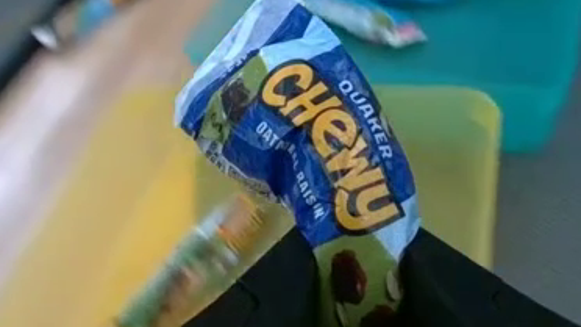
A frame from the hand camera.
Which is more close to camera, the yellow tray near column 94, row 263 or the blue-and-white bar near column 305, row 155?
The blue-and-white bar.

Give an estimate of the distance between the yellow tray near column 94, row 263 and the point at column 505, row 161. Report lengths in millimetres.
281 millimetres.

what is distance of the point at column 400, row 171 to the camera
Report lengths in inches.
3.5 inches.

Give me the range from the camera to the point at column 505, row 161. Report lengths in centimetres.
32.2 centimetres.

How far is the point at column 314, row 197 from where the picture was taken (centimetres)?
8.9 centimetres.

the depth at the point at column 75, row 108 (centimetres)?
47.9 centimetres.

